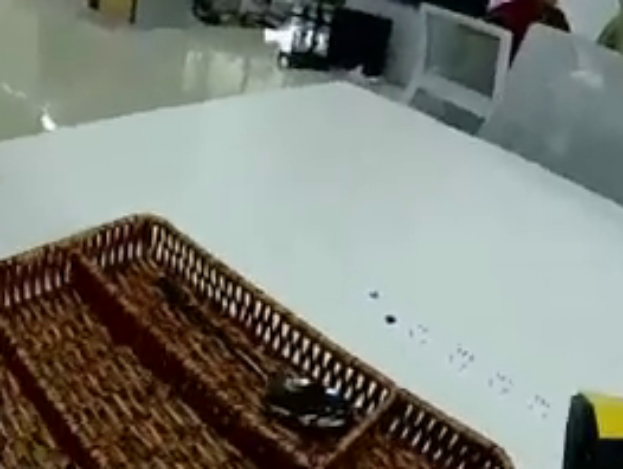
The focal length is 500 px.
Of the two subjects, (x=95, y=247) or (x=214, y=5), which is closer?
(x=95, y=247)

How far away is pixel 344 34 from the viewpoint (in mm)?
4527

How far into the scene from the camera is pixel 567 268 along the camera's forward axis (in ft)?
1.91

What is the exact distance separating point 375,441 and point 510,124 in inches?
36.61

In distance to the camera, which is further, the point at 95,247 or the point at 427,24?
the point at 427,24

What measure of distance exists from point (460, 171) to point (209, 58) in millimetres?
3790

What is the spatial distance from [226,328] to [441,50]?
1.89 meters

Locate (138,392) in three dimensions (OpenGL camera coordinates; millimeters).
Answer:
(-115, -110, -314)

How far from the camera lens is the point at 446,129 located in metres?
0.95

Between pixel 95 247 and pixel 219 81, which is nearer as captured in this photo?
pixel 95 247

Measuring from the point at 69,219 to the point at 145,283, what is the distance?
5.21 inches

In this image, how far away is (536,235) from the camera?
640 millimetres

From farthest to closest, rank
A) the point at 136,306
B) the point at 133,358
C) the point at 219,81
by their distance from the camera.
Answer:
the point at 219,81 > the point at 136,306 > the point at 133,358

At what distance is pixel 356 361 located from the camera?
12.74 inches

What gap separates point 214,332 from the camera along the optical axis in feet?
1.23

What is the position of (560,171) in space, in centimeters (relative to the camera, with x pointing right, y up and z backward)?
(54.7, 12.4, -99.5)

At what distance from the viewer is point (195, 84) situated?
345.6 cm

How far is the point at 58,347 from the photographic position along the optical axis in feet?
1.07

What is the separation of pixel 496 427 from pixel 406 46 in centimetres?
438.5

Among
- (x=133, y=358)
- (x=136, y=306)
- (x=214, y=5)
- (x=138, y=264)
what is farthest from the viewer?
(x=214, y=5)

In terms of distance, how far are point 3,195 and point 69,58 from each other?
369.9cm

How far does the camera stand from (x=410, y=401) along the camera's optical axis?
0.30 meters

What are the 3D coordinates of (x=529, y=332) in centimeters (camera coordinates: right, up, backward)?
(21.9, -10.2, -46.3)
